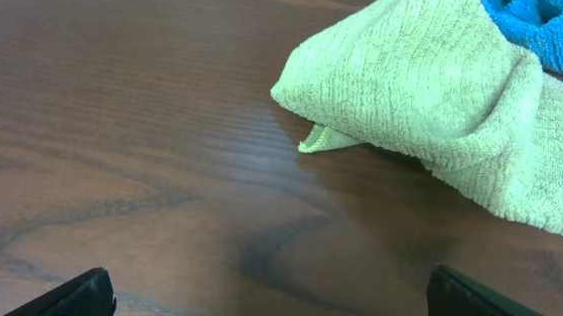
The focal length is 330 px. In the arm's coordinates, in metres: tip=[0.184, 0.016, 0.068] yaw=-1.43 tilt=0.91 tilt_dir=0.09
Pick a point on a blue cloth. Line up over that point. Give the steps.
Blue cloth: at (542, 20)
Where the gripper would land: (253, 314)
Gap right in the picture: about 0.210 m
Gap up in the picture: about 0.204 m
Picture right, in the arm's axes = (cos(yaw), sin(yaw)) = (cos(-1.43), sin(-1.43)) = (0.140, -0.990)
Picture up, in the arm's axes = (-sin(yaw), cos(yaw)) = (0.990, 0.140)
Move = gap right * picture right + gap up * picture up = 0.210 * (0.140, -0.990) + 0.204 * (0.990, 0.140) = (0.231, -0.179) m
Target = tip + move = (0.184, 0.016) + (0.231, -0.179) = (0.415, -0.163) m
Length of the move = sqrt(0.231^2 + (-0.179)^2) = 0.292 m
Already lined up (within 0.02 m)? 0.292 >= 0.02, so no
